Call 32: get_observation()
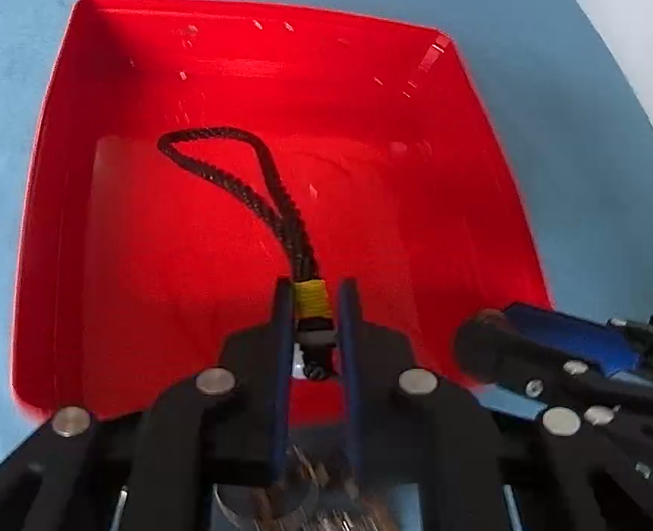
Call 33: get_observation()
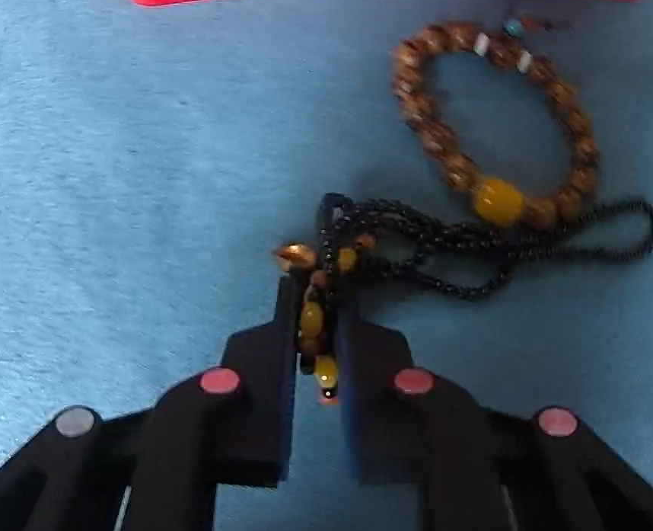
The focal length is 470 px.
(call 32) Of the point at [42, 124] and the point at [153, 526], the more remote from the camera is the point at [42, 124].
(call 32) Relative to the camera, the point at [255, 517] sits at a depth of 205 mm.
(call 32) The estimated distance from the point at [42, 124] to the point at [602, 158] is 474 mm.
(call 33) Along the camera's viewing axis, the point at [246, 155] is 131 mm out.
